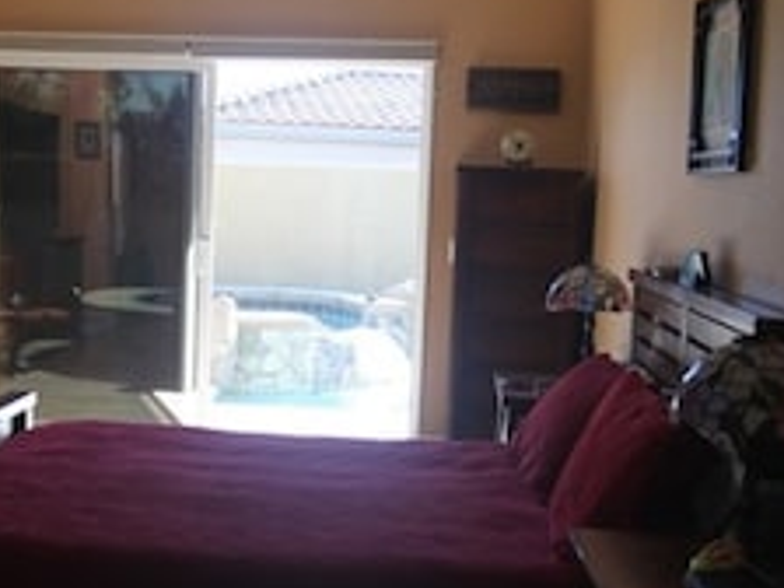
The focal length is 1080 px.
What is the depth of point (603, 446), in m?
2.42
